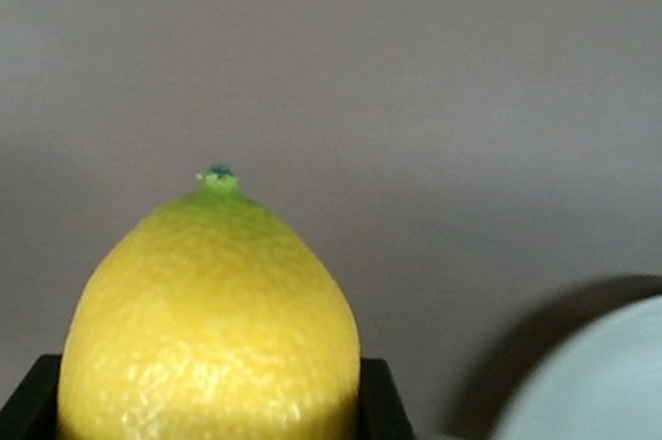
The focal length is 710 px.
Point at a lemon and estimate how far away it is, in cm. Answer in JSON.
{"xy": [211, 371], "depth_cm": 12.8}
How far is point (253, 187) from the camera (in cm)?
30.6
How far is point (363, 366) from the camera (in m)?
0.152
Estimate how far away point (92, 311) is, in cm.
14.3
